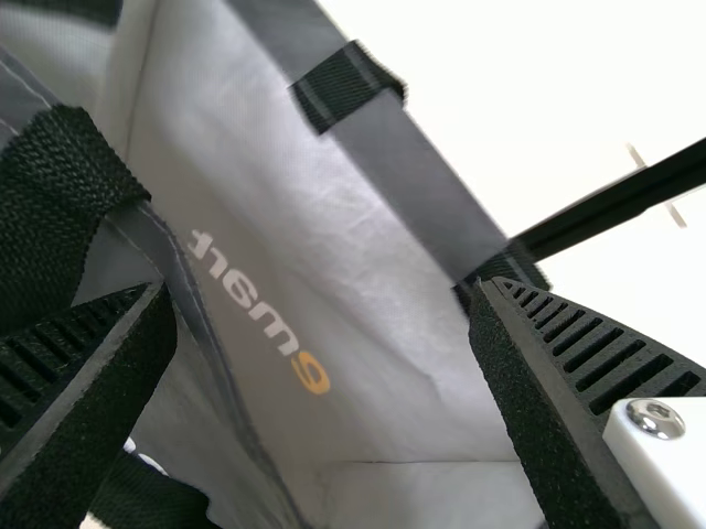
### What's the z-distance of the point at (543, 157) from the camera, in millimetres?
It's about 485mm away.

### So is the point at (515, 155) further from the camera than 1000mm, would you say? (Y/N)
N

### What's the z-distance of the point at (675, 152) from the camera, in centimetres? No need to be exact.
39cm from the camera.

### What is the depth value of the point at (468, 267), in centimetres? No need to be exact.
Maybe 20cm.

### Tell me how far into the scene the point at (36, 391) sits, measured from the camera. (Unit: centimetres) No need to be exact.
I'd estimate 7cm.

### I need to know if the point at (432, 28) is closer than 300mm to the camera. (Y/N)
N

